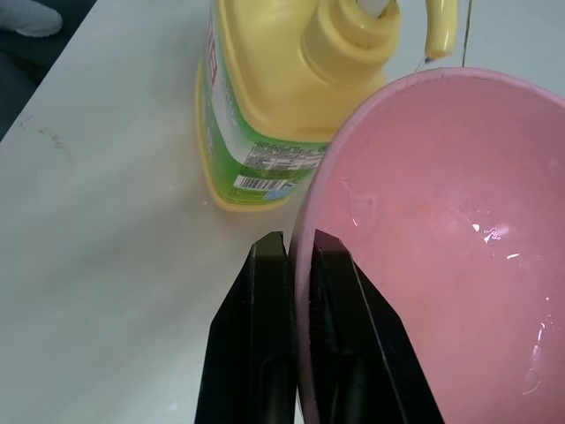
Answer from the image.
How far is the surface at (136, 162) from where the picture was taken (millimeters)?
247 millimeters.
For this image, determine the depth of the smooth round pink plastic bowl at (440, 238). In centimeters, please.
14.3 centimeters.
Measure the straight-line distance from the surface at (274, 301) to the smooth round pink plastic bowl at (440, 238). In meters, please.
0.103 meters.
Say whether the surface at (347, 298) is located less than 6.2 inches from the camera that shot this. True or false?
True.
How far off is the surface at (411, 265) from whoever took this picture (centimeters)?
13.9 centimeters.
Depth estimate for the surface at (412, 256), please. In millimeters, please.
139 millimeters.
